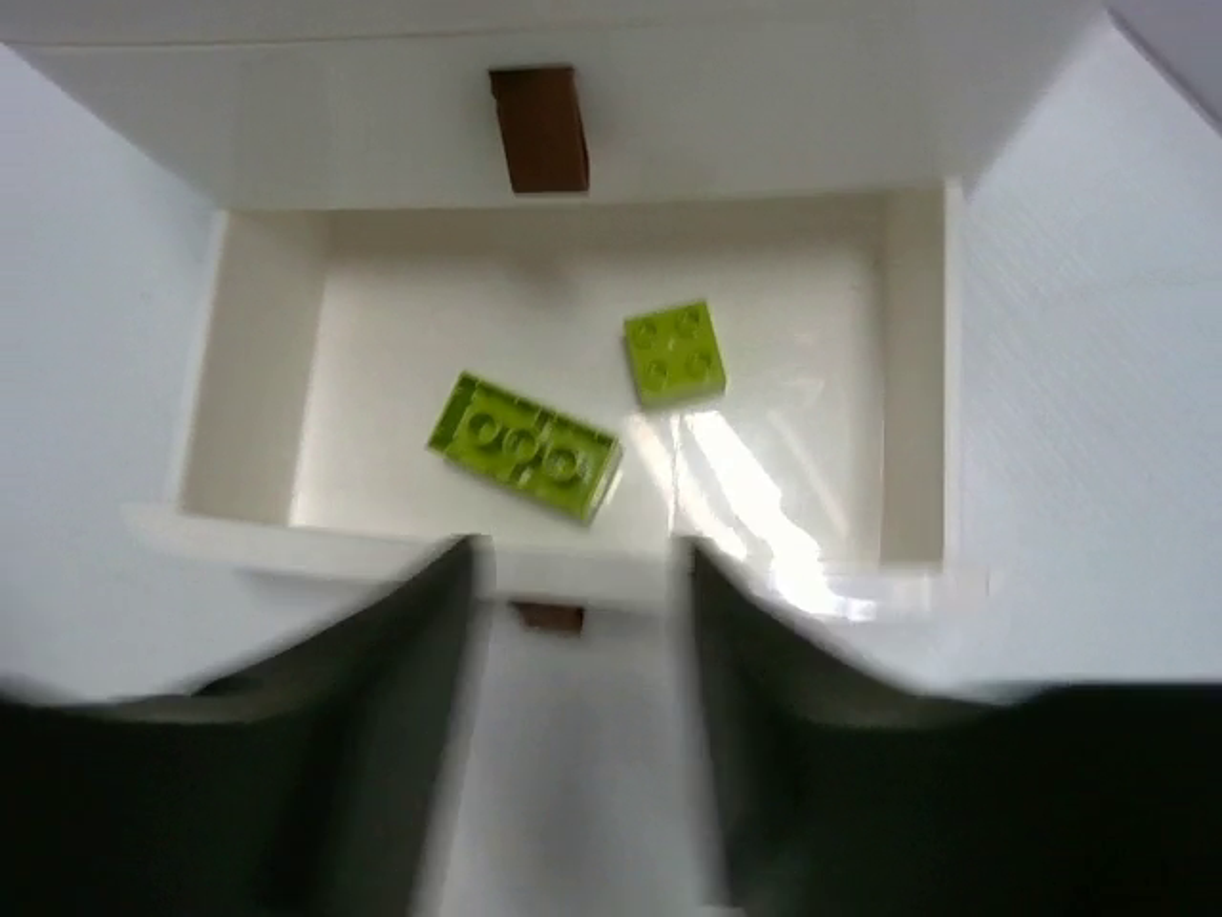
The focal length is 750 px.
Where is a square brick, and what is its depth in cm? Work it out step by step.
Position in the image: (673, 354)
Edges: (628, 370), (718, 347)
Size in pixels = √((718 - 628)² + (370 - 347)²) = 93 px
Real size ≈ 3.4 cm
Depth = focal length · real size / size in pixels = 750 · 3.4 / 93 = 27.4 cm
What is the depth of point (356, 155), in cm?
21.3
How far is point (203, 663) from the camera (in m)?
0.301
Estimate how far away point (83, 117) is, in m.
0.348
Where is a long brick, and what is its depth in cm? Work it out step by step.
Position in the image: (526, 444)
Edges: (444, 410), (611, 486)
Size in pixels = √((611 - 444)² + (486 - 410)²) = 183 px
Real size ≈ 6.9 cm
Depth = focal length · real size / size in pixels = 750 · 6.9 / 183 = 28.3 cm
